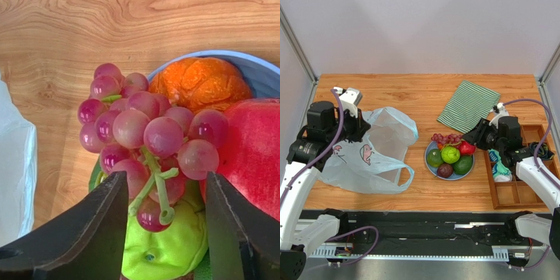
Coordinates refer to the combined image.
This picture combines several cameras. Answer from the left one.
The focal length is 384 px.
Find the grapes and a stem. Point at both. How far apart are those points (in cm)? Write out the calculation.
Grapes: at (148, 134), depth: about 16.7 cm
Stem: at (148, 188), depth: about 17.0 cm
Difference across the image: about 2.4 cm
Depth difference = 17.0 - 16.7 = 0.3 cm
Distance = sqrt(difference across the image^2 + depth difference^2) = sqrt(2.4^2 + 0.3^2) = 2.4 cm
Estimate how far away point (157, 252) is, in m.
0.202
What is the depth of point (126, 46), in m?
0.353
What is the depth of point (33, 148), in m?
0.392
